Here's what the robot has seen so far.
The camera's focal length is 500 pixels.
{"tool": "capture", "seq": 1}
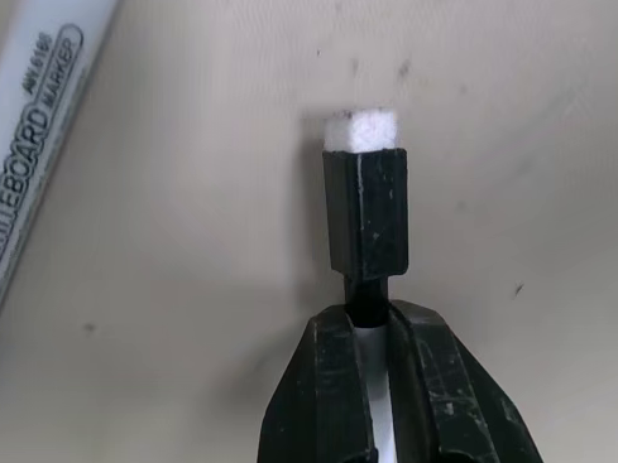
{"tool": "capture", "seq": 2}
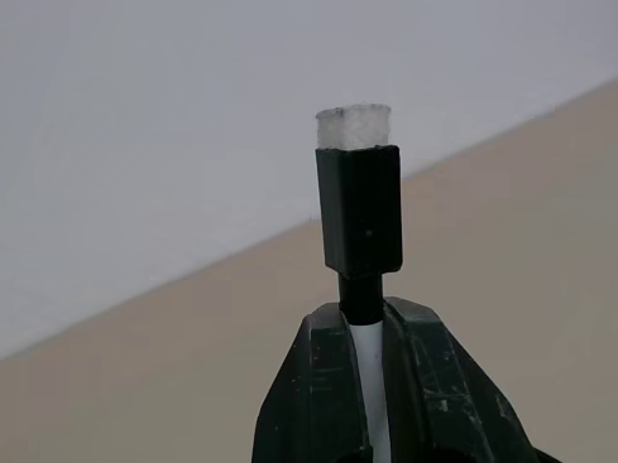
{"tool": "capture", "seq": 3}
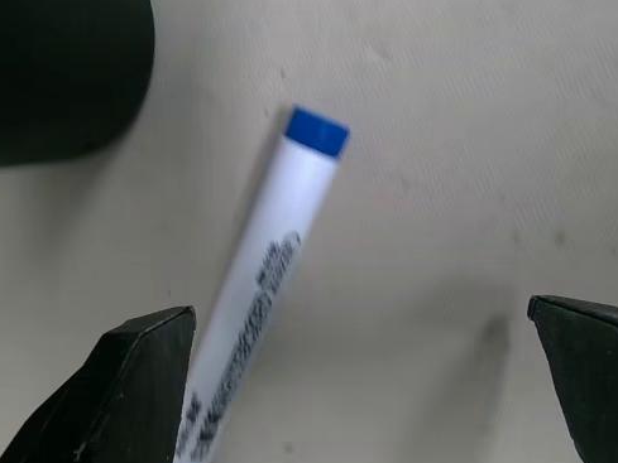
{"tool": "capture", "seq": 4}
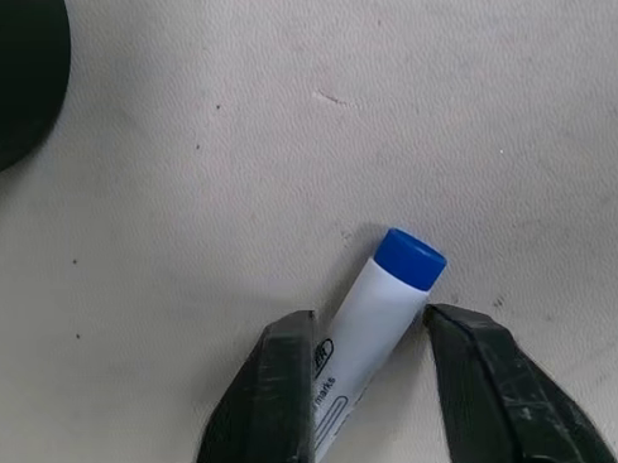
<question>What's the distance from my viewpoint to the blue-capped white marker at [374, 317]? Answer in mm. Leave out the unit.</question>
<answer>93</answer>
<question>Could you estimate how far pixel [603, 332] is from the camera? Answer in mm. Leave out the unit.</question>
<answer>106</answer>
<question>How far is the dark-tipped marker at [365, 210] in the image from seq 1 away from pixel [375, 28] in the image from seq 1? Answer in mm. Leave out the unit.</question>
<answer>33</answer>
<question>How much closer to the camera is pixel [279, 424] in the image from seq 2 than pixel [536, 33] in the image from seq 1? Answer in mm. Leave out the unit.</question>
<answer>27</answer>
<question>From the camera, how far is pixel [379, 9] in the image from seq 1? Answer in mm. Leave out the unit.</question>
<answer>87</answer>
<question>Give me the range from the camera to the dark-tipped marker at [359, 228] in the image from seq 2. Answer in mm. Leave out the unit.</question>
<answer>82</answer>
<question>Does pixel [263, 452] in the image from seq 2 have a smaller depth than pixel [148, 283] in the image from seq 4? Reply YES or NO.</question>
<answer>YES</answer>
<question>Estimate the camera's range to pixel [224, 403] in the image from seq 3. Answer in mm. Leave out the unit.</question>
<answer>128</answer>
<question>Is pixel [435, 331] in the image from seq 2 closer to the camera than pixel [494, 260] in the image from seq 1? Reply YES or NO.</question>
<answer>YES</answer>
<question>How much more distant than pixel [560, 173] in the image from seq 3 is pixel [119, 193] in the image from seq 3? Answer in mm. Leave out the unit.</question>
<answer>21</answer>
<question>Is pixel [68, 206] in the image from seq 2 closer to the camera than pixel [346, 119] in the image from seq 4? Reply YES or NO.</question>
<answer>NO</answer>
